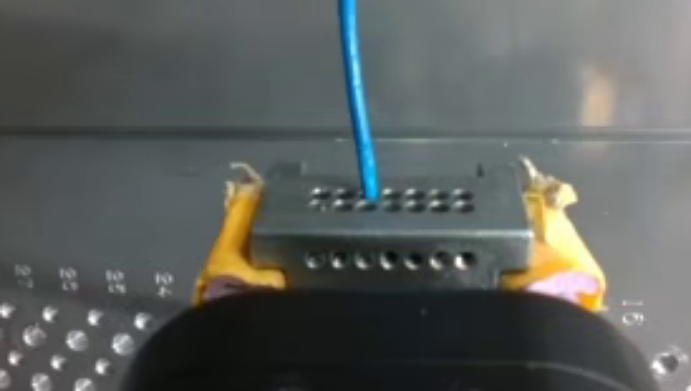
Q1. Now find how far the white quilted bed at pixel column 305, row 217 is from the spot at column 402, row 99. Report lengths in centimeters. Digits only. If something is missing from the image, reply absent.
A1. absent

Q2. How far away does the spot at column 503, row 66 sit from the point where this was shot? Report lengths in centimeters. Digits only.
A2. 22

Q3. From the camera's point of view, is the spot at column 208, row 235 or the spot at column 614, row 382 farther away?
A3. spot at column 208, row 235

